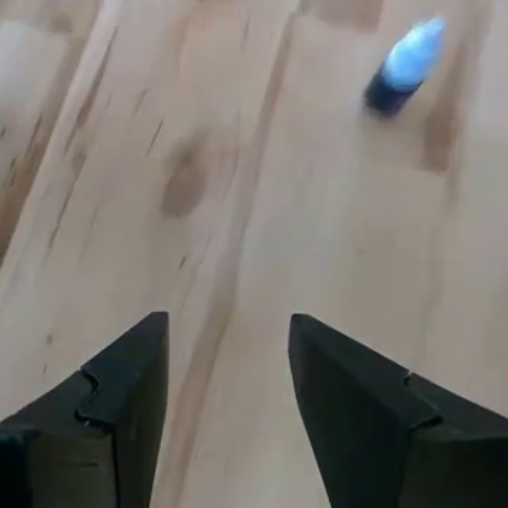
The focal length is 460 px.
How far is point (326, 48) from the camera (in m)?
0.218
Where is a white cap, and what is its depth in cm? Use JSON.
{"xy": [415, 51], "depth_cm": 17.3}
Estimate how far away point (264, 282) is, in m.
0.193
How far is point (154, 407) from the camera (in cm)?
8.4
